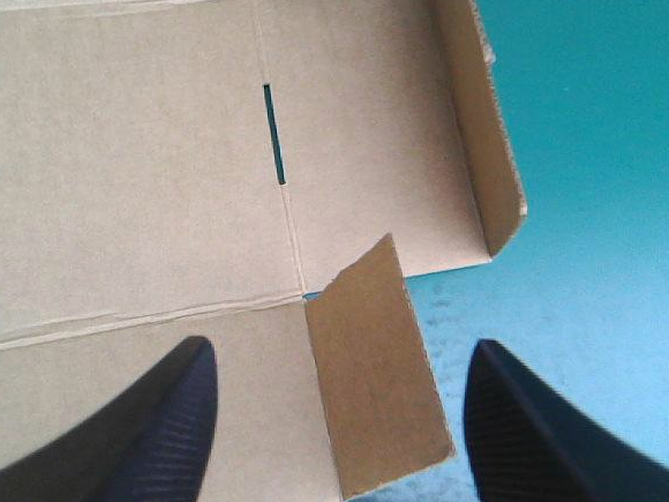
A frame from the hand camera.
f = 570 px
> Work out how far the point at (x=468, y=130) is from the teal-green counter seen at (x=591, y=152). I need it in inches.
approx. 3.2 in
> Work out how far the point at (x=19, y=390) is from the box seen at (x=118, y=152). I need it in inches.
approx. 4.8 in
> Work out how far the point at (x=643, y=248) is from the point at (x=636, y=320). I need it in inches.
approx. 1.7 in
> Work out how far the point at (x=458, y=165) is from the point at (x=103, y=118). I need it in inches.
approx. 7.6 in
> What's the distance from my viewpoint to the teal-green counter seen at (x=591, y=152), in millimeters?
approx. 341 mm
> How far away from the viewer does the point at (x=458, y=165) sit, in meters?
approx. 0.324 m
